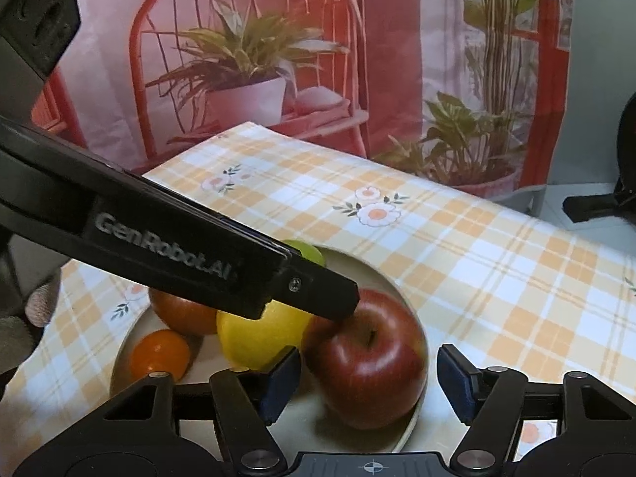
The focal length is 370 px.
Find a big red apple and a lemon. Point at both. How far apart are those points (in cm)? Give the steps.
Big red apple: at (367, 363), depth ≈ 15.4 cm
Lemon: at (250, 342), depth ≈ 17.8 cm
Difference in the image plane ≈ 6.0 cm
Depth difference = 17.8 - 15.4 = 2.4 cm
Straight-line distance = √(difference in the image plane² + depth difference²) = √(6.0² + 2.4²) = 6.5 cm
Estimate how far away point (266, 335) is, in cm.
17.8
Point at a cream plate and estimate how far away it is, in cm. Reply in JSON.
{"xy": [307, 427], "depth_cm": 18.5}
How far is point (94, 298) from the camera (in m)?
0.27
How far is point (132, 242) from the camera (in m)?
0.06
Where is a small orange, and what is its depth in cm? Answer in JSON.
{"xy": [163, 349], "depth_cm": 19.3}
